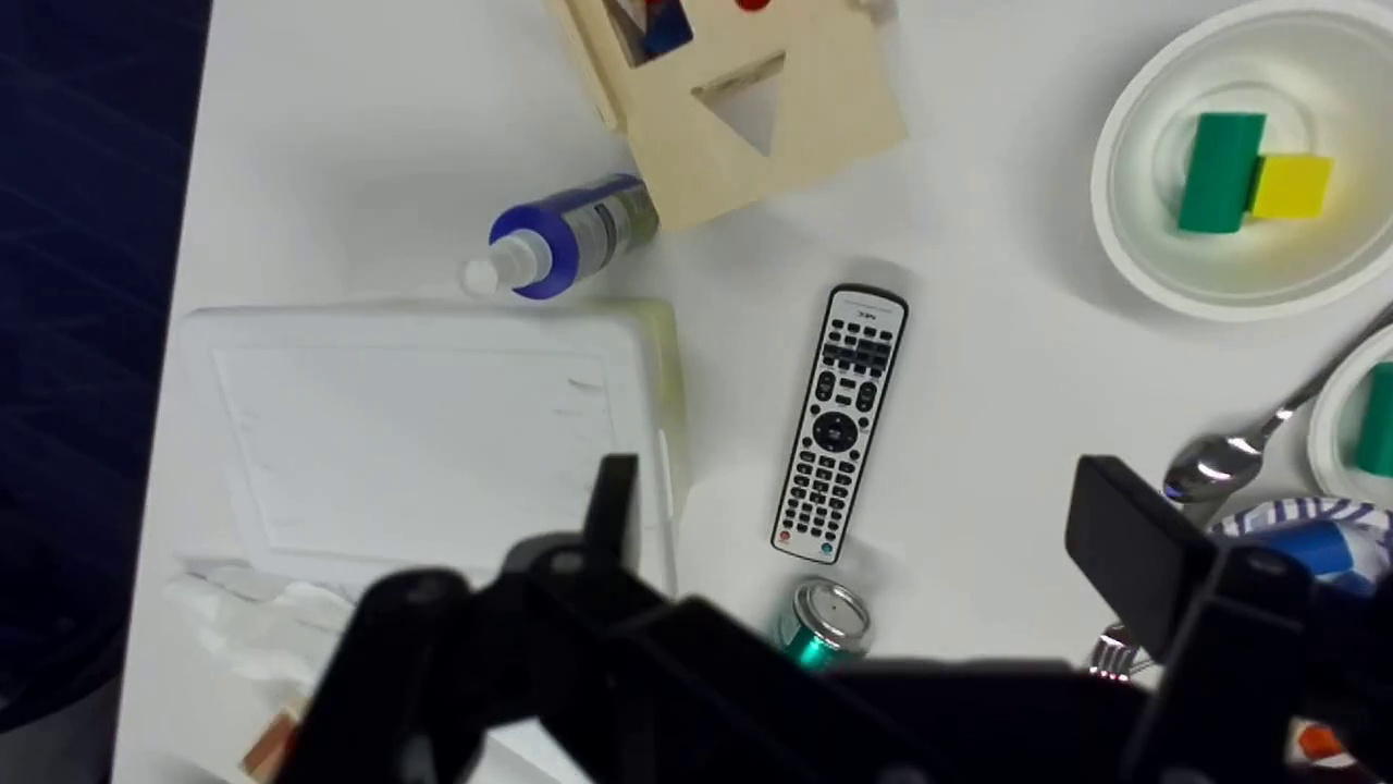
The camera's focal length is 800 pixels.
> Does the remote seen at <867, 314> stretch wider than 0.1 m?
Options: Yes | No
No
